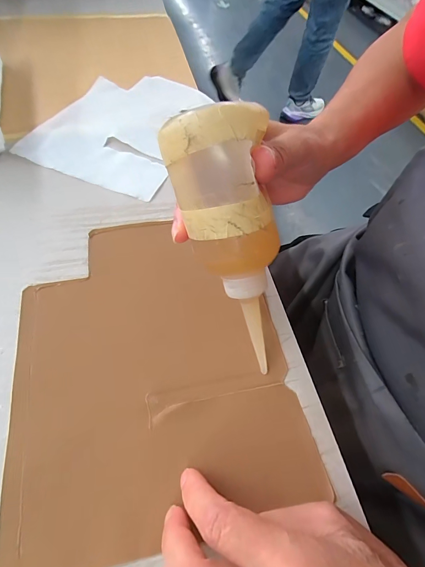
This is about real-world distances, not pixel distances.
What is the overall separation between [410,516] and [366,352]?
0.14m

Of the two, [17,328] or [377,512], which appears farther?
[377,512]

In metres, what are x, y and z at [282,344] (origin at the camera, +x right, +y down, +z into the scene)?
(0.055, 0.047, 0.266)

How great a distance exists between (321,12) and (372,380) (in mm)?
1662

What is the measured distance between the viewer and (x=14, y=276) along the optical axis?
0.28 meters

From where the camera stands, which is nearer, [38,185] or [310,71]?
[38,185]

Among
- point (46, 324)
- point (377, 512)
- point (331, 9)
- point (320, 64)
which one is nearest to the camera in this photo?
point (46, 324)

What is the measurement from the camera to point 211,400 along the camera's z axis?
9.38 inches

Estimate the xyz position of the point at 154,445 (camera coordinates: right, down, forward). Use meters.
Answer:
(-0.038, 0.105, 0.221)

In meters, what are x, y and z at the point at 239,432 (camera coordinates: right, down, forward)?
(0.018, 0.100, 0.230)

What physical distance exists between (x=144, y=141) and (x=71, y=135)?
0.295 feet

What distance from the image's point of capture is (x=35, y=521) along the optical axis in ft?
0.63

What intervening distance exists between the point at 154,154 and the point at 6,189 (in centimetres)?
16.1

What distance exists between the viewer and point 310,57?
146.6 centimetres

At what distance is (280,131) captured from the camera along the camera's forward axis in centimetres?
22.7

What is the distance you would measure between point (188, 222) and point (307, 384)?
0.15 meters

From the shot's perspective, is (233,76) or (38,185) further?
(233,76)

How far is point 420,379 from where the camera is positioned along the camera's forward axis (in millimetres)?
249

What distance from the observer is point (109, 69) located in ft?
2.33

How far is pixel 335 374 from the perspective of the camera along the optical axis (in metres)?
0.34

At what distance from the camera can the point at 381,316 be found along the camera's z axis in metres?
0.28

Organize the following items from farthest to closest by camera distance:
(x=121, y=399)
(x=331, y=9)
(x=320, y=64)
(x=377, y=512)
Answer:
(x=320, y=64), (x=331, y=9), (x=377, y=512), (x=121, y=399)

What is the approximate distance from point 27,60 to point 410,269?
0.78m
